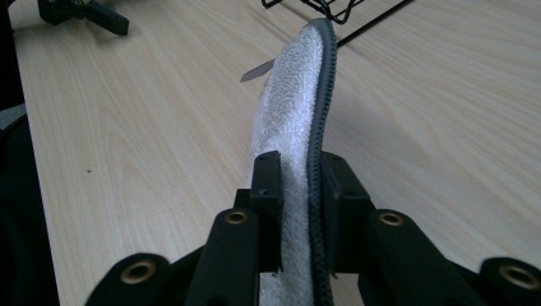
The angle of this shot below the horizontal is 57°.
